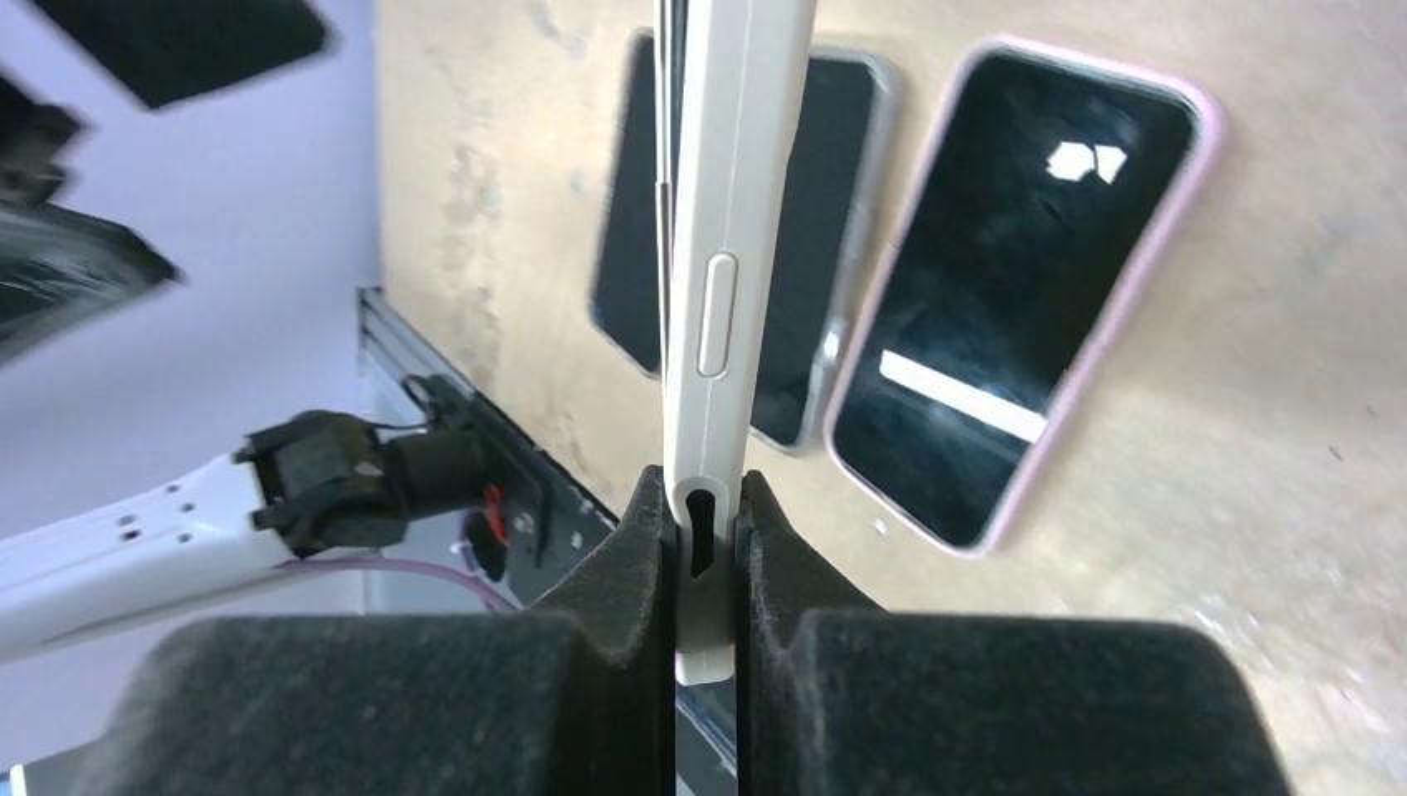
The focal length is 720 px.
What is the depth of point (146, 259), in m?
0.138
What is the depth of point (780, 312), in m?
0.285
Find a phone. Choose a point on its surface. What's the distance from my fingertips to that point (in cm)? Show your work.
Where the fingertips would meet: at (709, 483), depth ≈ 15.0 cm
Phone: at (1072, 141), depth ≈ 19.3 cm
Forward = object depth − fingertip depth = 19.3 − 15.0 = 4.3 cm
Right of the fingertips ≈ 9.8 cm
Down from the fingertips ≈ -8.8 cm
Distance = √(forward² + right² + down²) = √(4.3² + 9.8² + (-8.8)²) = 13.9 cm
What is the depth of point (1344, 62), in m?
0.157
